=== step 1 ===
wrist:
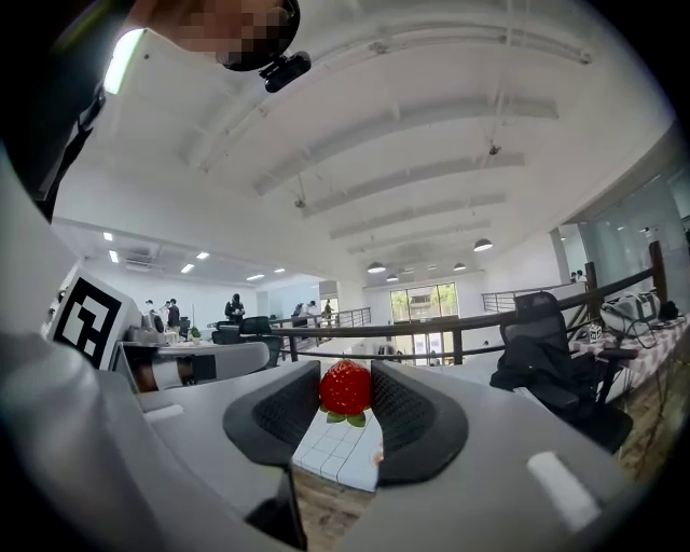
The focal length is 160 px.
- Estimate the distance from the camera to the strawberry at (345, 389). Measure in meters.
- 0.09 m.
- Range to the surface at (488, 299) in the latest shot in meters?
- 4.86 m.
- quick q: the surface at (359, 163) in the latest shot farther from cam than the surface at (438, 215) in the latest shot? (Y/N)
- N.
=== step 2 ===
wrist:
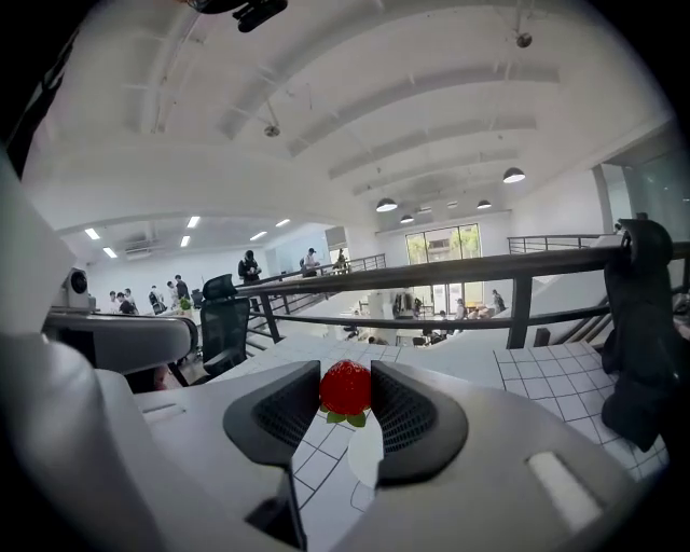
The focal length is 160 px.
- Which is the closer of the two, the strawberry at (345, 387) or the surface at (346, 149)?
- The strawberry at (345, 387).
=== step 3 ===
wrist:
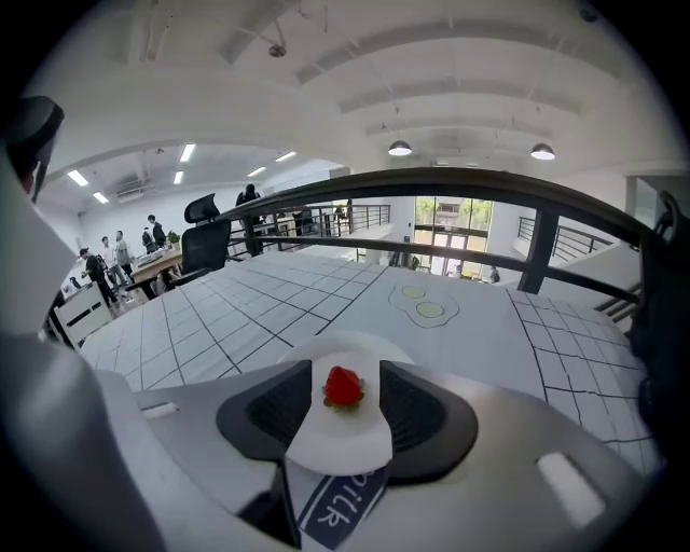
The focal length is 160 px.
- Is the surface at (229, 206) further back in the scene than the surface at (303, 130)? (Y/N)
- Y.
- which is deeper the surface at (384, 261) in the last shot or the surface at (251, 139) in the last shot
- The surface at (384, 261) in the last shot.
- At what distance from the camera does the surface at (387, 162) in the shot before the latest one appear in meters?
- 3.83 m.
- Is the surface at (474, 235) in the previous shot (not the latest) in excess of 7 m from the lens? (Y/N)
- N.
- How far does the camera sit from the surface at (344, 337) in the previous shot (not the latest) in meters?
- 4.35 m.
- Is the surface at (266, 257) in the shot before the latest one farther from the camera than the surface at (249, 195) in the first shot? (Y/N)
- Y.
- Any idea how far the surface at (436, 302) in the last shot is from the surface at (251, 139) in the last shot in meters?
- 3.28 m.
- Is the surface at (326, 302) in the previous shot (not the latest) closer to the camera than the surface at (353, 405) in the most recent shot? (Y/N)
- N.
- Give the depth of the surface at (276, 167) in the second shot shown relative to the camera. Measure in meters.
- 2.92 m.
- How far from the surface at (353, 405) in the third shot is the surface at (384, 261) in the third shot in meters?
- 7.78 m.
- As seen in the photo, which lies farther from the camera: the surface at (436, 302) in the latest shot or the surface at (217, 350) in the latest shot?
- The surface at (436, 302) in the latest shot.
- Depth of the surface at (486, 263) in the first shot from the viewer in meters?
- 5.05 m.
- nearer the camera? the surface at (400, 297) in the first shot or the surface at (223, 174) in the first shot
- The surface at (223, 174) in the first shot.
